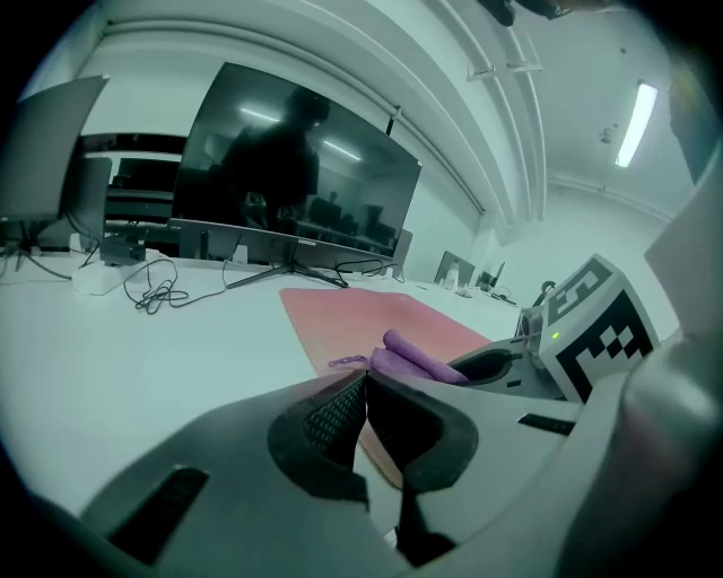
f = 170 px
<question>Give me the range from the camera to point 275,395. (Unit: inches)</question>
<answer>About 3in.</answer>
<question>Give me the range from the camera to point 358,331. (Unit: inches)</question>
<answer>About 11in.</answer>
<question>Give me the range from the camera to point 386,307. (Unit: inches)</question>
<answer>About 17in.</answer>
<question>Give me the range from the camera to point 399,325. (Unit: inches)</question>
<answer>About 13in.</answer>
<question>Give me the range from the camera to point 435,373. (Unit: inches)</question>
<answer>About 6in.</answer>
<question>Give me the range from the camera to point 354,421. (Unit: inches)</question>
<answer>About 3in.</answer>
